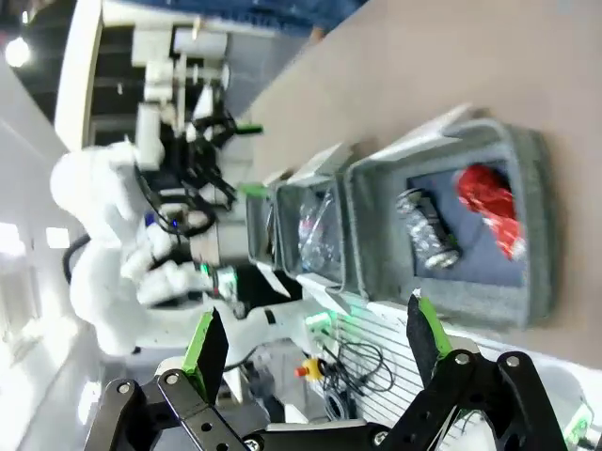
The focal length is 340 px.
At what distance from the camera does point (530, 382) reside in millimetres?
77

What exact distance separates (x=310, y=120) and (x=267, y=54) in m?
3.131

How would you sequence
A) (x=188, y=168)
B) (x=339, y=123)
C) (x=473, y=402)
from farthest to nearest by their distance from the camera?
(x=339, y=123), (x=188, y=168), (x=473, y=402)

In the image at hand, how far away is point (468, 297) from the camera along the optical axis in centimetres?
42.3

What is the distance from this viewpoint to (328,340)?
1.041 meters

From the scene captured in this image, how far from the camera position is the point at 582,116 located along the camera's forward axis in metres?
0.267

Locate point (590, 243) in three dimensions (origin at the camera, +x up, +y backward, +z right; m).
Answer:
(-0.013, -0.275, 0.311)

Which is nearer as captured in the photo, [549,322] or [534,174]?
[534,174]

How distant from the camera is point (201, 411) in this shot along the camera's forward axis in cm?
8.2

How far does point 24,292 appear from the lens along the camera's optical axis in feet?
7.799

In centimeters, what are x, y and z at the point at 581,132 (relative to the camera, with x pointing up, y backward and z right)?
(10.8, -27.1, 30.5)

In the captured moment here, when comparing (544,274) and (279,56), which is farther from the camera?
(279,56)

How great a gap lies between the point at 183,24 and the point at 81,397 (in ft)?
17.308

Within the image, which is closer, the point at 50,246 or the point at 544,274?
the point at 544,274

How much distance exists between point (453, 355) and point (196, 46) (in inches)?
213.95

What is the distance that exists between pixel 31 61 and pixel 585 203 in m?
5.360

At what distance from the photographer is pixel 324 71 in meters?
0.754

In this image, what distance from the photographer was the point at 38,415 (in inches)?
78.15

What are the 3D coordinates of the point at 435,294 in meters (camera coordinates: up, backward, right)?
(-0.094, -0.478, 0.200)

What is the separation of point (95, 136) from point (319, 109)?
5.697 m

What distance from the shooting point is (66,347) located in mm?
3199

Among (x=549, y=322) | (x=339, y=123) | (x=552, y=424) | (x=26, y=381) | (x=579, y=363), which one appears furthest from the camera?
(x=26, y=381)

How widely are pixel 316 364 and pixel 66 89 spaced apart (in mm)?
5053
